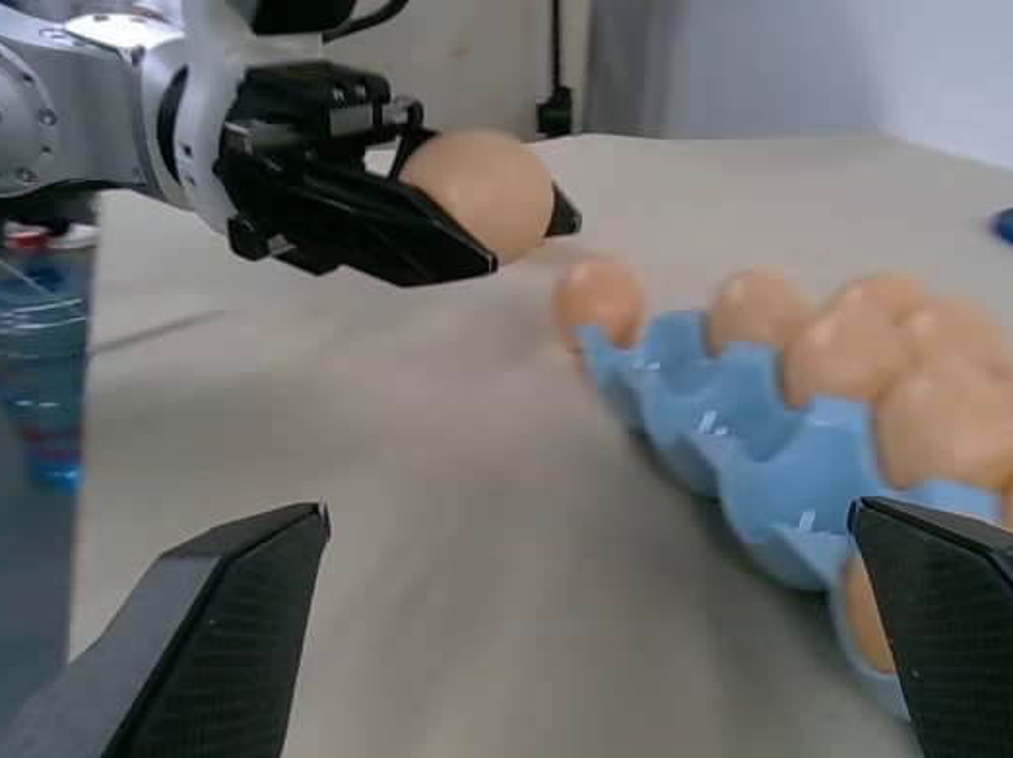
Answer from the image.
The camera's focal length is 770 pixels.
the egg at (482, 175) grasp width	4.7 cm.
